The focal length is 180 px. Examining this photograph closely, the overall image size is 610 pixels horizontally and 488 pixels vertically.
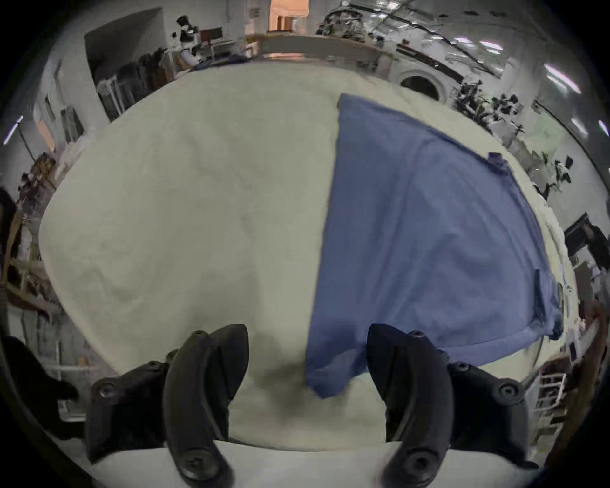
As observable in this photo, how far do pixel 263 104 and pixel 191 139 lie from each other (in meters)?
0.140

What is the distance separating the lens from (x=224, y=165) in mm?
178

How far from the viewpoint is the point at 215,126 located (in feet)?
0.692

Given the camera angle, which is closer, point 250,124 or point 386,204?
point 386,204

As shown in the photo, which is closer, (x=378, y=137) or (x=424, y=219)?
(x=424, y=219)

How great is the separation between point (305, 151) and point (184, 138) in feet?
0.596

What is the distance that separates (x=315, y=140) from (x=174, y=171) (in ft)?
0.599

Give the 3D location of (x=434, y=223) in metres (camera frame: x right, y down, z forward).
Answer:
(0.151, -0.025, 0.177)

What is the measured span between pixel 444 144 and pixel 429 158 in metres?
0.124

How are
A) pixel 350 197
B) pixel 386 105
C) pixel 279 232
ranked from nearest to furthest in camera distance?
pixel 279 232 < pixel 350 197 < pixel 386 105

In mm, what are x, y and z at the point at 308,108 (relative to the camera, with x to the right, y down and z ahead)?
(5, -235, 256)

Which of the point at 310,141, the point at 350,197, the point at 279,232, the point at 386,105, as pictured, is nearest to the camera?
the point at 279,232

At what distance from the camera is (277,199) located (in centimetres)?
16.7

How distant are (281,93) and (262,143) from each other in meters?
0.196

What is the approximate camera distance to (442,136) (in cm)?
28.7

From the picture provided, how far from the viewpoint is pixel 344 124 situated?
0.241m

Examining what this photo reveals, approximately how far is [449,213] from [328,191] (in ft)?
0.554

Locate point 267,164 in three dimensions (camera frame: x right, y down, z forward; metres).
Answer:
(-0.041, -0.088, 0.184)

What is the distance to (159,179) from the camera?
0.535 feet

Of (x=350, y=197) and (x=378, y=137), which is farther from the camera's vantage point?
(x=378, y=137)

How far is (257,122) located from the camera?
221 millimetres

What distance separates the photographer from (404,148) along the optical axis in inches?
9.26

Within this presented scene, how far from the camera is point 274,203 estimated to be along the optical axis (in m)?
0.165
